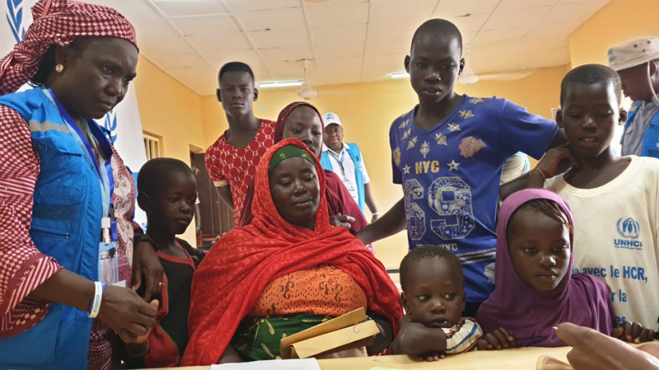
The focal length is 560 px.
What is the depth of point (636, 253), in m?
1.41
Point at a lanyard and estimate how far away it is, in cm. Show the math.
Location: (87, 148)
Edges: (49, 88), (109, 215)
Apparent span = √((109 − 49)² + (215 − 88)²) = 140 px
Physical span ≈ 36.4 cm
Distance from the camera = focal length × physical span / apparent span = 560 × 36.4 / 140 = 145.6 cm
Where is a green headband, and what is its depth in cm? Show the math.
Location: (288, 155)
Edges: (270, 159), (308, 152)
Apparent span = √((308 − 270)² + (159 − 152)²) = 39 px
Physical span ≈ 11.9 cm
Distance from the camera = focal length × physical span / apparent span = 560 × 11.9 / 39 = 170.9 cm
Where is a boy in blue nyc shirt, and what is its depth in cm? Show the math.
Location: (454, 160)
Edges: (447, 21), (466, 313)
Apparent span = √((466 − 447)² + (313 − 21)²) = 293 px
Physical span ≈ 85.4 cm
Distance from the camera = focal length × physical span / apparent span = 560 × 85.4 / 293 = 163.2 cm
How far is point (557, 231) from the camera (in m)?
1.36
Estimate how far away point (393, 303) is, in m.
1.67
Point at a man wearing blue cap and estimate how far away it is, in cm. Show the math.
Location: (346, 164)
Edges: (323, 116), (375, 219)
Apparent span = √((375 − 323)² + (219 − 116)²) = 115 px
Physical span ≈ 86.1 cm
Distance from the camera = focal length × physical span / apparent span = 560 × 86.1 / 115 = 419.3 cm
